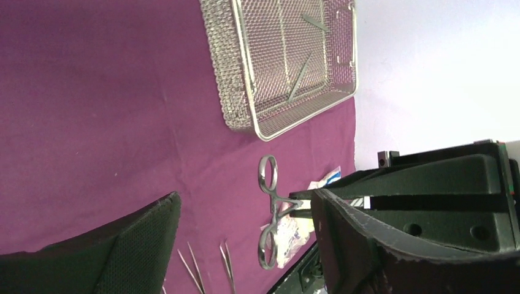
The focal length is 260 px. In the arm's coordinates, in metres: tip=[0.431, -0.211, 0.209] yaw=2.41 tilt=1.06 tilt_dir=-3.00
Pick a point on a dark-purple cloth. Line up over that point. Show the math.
Dark-purple cloth: pixel (116, 137)
Where the gripper would land: (114, 158)
Offset right in the image ~ 0.002 m
Offset up in the image ~ 0.022 m
Image right, in the arm's axes = (cos(yaw), sin(yaw)) = (cos(2.41), sin(2.41)) = (-0.744, 0.668)
Image up, in the arm's axes = (-sin(yaw), cos(yaw)) = (-0.668, -0.744)
Move = offset right * image right + offset up * image up = 0.002 * (-0.744, 0.668) + 0.022 * (-0.668, -0.744) = (-0.016, -0.015) m
Goal = tip + move = (0.431, -0.211) + (-0.016, -0.015) = (0.415, -0.226) m
Length of the move = sqrt((-0.016)**2 + (-0.015)**2) = 0.022 m
Lined up already (within 0.02 m)? 0.022 >= 0.02, so no
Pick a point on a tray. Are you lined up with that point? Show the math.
Tray: pixel (282, 41)
Where the gripper would land: (114, 158)
Offset right in the image ~ 0.282 m
Offset up in the image ~ 0.179 m
Image right, in the arm's axes = (cos(yaw), sin(yaw)) = (cos(2.41), sin(2.41)) = (-0.744, 0.668)
Image up, in the arm's axes = (-sin(yaw), cos(yaw)) = (-0.668, -0.744)
Move = offset right * image right + offset up * image up = 0.282 * (-0.744, 0.668) + 0.179 * (-0.668, -0.744) = (-0.329, 0.055) m
Goal = tip + move = (0.431, -0.211) + (-0.329, 0.055) = (0.102, -0.156) m
Length of the move = sqrt((-0.329)**2 + 0.055**2) = 0.334 m
Lined up (within 0.02 m)? 0.334 >= 0.02, so no
